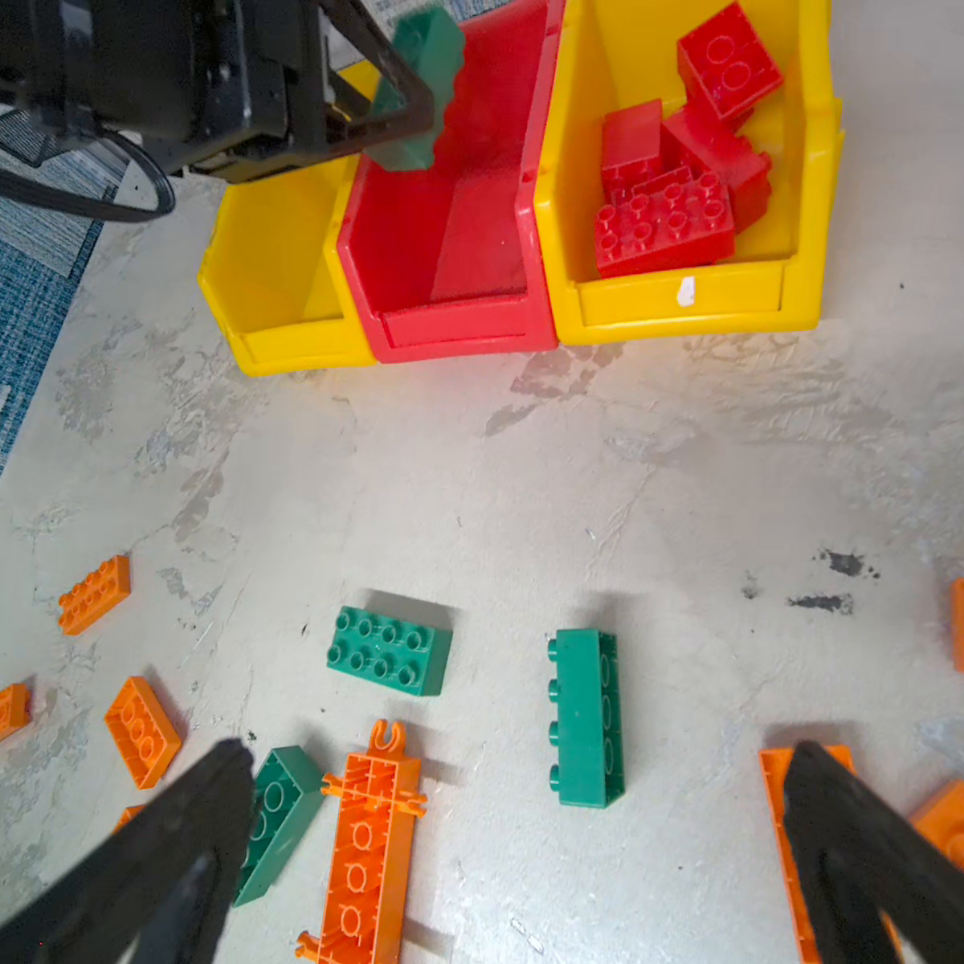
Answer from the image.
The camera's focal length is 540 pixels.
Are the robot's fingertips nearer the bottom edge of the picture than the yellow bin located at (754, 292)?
Yes.
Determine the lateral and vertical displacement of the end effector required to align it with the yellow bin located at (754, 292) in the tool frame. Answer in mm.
Right: 106 millimetres; up: 47 millimetres.
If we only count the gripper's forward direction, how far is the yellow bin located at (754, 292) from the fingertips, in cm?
18.3 centimetres.
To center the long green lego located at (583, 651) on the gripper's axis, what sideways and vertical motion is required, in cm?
Right: 3.0 centimetres; down: 7.8 centimetres.
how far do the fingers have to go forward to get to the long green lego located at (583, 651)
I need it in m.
0.112 metres.
